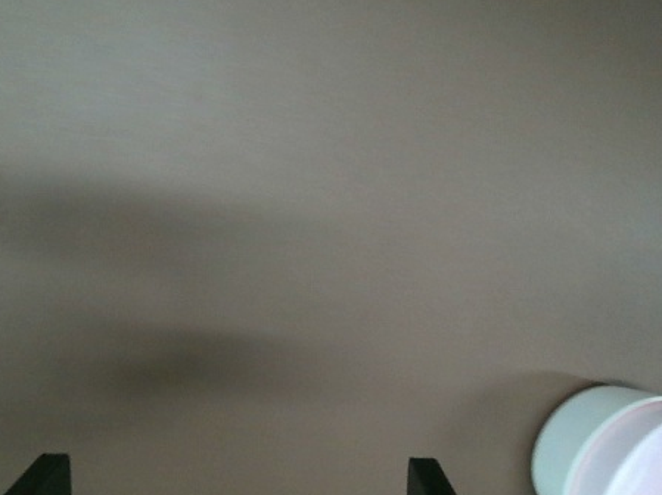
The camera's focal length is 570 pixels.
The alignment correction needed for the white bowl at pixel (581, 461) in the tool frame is 192 mm right and 78 mm down.
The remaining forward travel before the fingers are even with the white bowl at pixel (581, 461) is 168 mm.
